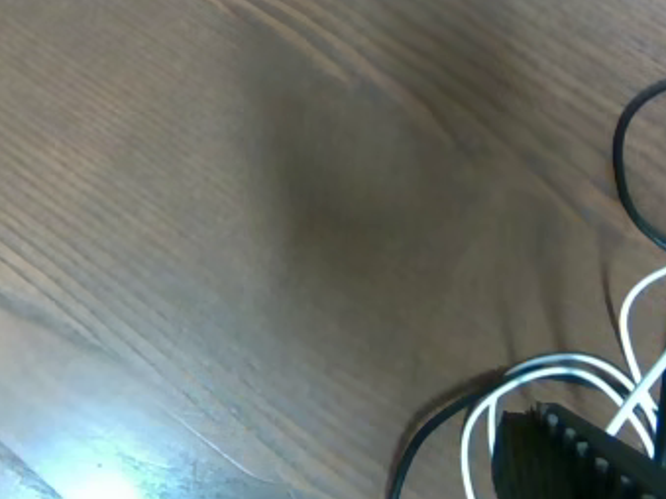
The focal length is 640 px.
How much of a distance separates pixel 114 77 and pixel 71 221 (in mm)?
79

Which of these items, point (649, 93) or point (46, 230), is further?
point (649, 93)

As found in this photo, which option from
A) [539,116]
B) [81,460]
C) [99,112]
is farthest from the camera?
[539,116]

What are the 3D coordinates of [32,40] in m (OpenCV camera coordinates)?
(-0.160, -0.112, 0.317)

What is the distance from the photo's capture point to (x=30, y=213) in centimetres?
30.3

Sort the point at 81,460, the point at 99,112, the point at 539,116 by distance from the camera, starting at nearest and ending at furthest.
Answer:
the point at 81,460
the point at 99,112
the point at 539,116

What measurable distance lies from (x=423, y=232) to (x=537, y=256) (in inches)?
2.29

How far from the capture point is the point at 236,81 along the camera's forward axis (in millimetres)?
329

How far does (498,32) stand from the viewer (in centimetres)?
35.4

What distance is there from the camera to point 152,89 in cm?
32.2

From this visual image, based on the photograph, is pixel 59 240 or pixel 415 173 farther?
pixel 415 173

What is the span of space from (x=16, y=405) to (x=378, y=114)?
231 mm

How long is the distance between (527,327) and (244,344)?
13.9 cm

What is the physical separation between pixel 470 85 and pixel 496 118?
0.022 m

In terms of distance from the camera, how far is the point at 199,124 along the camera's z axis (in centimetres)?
32.2

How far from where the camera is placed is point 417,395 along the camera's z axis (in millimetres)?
317

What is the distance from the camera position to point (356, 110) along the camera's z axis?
1.100 feet

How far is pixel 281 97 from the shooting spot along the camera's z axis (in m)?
0.331

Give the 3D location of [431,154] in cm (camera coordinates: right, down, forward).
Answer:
(4.9, -5.0, 33.7)

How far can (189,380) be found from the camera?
30.3 centimetres

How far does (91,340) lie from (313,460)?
12.0 cm

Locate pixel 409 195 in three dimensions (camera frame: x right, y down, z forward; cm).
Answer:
(3.8, -2.8, 33.2)

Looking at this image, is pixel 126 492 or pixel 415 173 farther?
pixel 415 173
